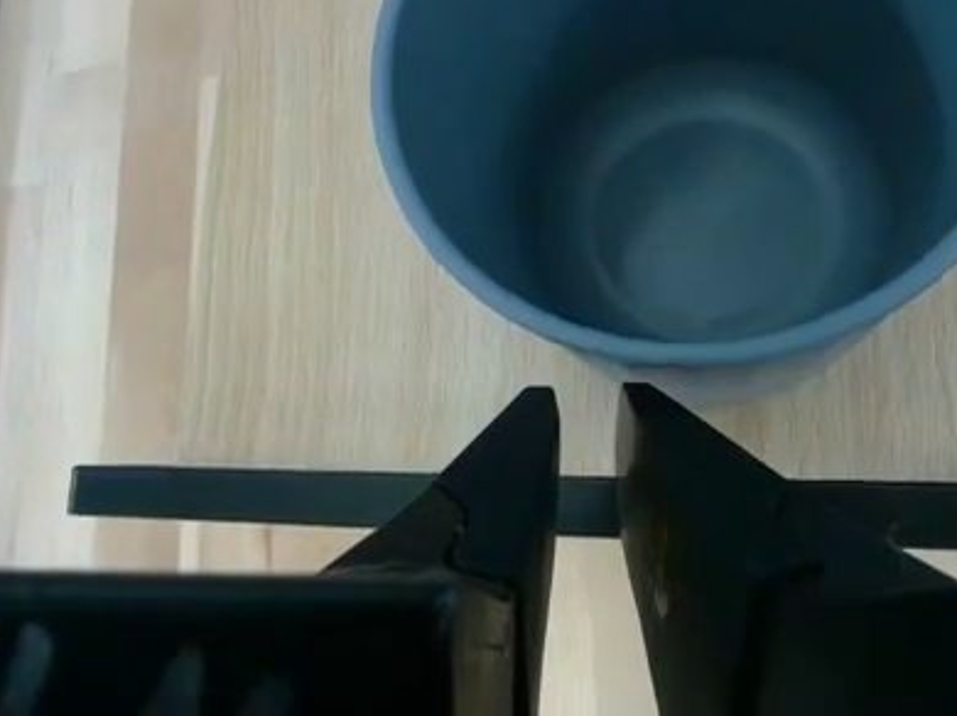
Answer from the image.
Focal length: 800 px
Determine whether the grey mug at (722, 91) is positioned to the right of the gripper in the frame.
Yes
Compute the up-down displacement of the grey mug at (722, 91) from the gripper's pointing axis in the gripper's frame.
Up: 35 mm
How far ahead, along the approach direction, is the grey mug at (722, 91) from the gripper fingers?
88 mm
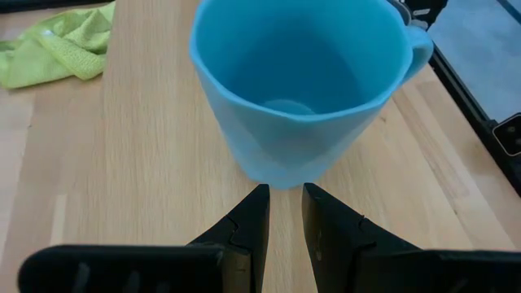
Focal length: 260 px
Determine whether the light blue mug at (297, 89) is positioned to the right of the gripper in the frame.
Yes
Compute the up-down displacement of the light blue mug at (297, 89) from the gripper's pointing axis in the gripper's frame.
Up: 32 mm
How far ahead, along the approach direction, is the light blue mug at (297, 89) from the gripper fingers?
83 mm
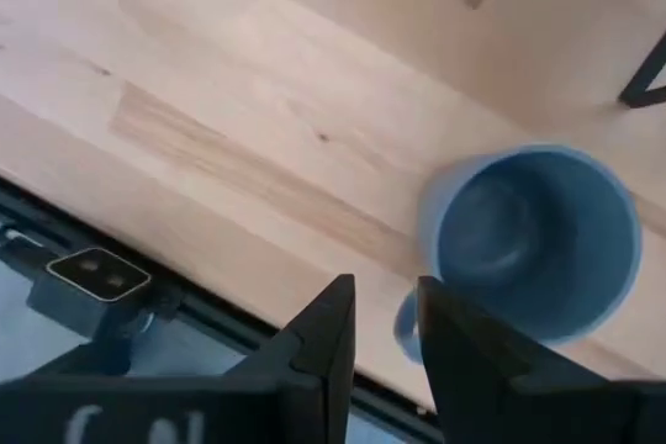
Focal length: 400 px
Determine whether the dark grey-blue mug at (533, 241) is positioned to the right of the gripper in the frame.
Yes
How far ahead, along the approach direction, is the dark grey-blue mug at (533, 241) from the gripper fingers?
137 mm
